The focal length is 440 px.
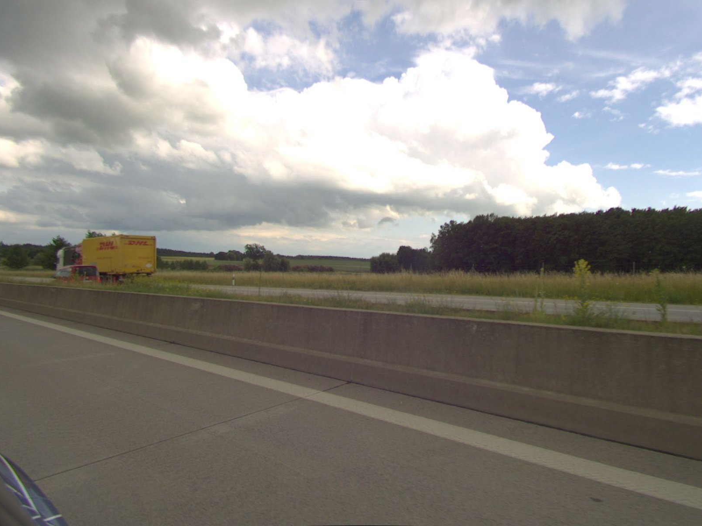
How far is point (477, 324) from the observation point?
4592mm

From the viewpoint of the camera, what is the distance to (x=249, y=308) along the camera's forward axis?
729 centimetres

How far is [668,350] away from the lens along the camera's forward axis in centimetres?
352

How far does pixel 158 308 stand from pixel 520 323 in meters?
7.78

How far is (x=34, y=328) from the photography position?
1132 cm

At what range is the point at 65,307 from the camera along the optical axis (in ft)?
43.9

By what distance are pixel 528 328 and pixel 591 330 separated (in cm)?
57

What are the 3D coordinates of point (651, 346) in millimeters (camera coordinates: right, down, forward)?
(2488, 668, 3542)

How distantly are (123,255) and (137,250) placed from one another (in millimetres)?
1590

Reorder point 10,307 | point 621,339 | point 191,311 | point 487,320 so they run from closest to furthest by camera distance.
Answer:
point 621,339, point 487,320, point 191,311, point 10,307

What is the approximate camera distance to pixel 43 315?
14.6 m

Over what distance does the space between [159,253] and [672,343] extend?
3214cm

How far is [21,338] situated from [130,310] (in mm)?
2140

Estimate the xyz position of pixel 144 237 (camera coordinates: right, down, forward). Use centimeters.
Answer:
(-1408, -168, 3041)

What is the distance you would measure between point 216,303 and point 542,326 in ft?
18.9

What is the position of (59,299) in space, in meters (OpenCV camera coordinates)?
(-9.00, 1.08, 13.84)

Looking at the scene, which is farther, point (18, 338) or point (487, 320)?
point (18, 338)

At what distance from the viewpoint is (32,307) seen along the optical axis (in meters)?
15.5

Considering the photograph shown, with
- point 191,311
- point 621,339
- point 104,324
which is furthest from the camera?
point 104,324

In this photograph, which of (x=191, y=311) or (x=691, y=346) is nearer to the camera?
(x=691, y=346)

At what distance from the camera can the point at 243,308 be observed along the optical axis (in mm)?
7369

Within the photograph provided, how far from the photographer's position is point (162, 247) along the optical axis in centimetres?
3149

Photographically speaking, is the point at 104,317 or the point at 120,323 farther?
the point at 104,317
